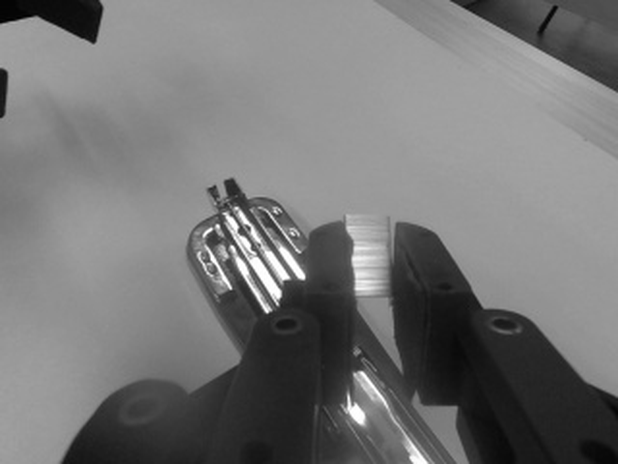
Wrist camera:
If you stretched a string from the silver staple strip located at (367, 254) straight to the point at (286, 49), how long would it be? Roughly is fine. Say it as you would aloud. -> Thirty-one centimetres.
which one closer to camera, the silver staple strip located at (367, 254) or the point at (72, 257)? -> The silver staple strip located at (367, 254).
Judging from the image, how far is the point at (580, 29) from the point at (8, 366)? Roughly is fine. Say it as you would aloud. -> Two hundred twenty centimetres.
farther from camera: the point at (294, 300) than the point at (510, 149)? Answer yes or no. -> No.
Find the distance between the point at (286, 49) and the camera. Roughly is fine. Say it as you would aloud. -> Thirty-five centimetres.
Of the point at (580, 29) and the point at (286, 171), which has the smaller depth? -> The point at (286, 171).
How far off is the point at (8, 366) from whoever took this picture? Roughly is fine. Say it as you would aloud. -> Twenty centimetres.
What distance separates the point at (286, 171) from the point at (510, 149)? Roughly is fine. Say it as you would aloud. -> Fifteen centimetres.
